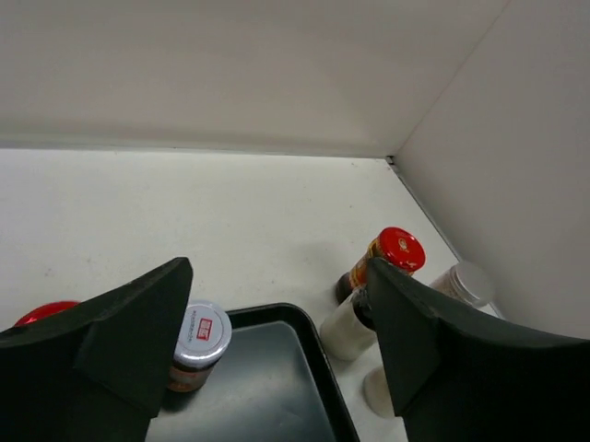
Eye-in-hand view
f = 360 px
I need to line up with the grey round lid at <206, 329>. How far sideways?
Answer:
Left by 2.8 in
What's the along-axis gap between the gripper tips and the grey round lid at <206, 329>?
Answer:
About 2.2 in
I need to center on the black tray at <271, 390>. Shift left or right?
Answer:
Left
